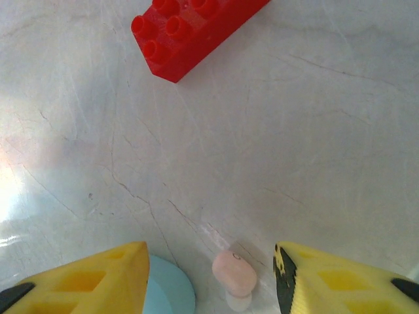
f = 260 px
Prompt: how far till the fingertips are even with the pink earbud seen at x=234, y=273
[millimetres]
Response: About 13 millimetres.

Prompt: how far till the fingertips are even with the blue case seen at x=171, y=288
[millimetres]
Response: About 17 millimetres.

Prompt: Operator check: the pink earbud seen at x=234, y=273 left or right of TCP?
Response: right

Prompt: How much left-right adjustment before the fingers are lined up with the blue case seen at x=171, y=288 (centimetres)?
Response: That's 2 centimetres to the left.

